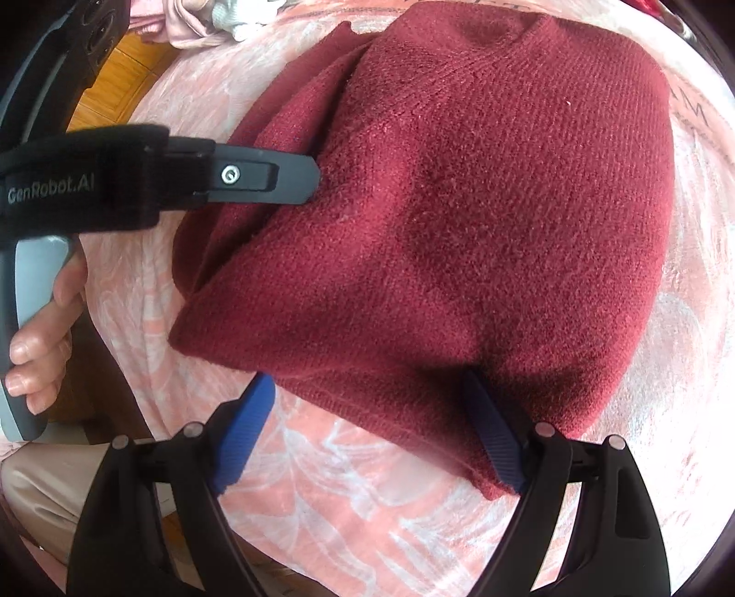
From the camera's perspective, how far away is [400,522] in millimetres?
156

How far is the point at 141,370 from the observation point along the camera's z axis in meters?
0.249

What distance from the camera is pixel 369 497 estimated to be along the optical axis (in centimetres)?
16.4

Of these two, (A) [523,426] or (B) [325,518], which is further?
(B) [325,518]

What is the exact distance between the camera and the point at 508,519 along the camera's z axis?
13.3 centimetres

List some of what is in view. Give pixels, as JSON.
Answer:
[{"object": "garment", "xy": [459, 205]}]

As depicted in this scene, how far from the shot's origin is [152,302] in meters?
0.245

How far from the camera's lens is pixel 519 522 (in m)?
0.042

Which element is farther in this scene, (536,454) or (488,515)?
(488,515)

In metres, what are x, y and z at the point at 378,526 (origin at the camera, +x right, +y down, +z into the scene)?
(0.006, 0.167, 0.161)

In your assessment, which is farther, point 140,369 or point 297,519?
point 140,369

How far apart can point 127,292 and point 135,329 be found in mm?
53

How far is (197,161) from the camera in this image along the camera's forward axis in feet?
0.175

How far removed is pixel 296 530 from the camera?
0.578 ft

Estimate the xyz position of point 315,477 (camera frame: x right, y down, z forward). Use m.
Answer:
(-0.040, 0.128, 0.175)

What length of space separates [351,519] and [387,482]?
0.166 feet

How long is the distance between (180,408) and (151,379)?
69mm

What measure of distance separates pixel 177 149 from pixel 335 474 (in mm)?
202
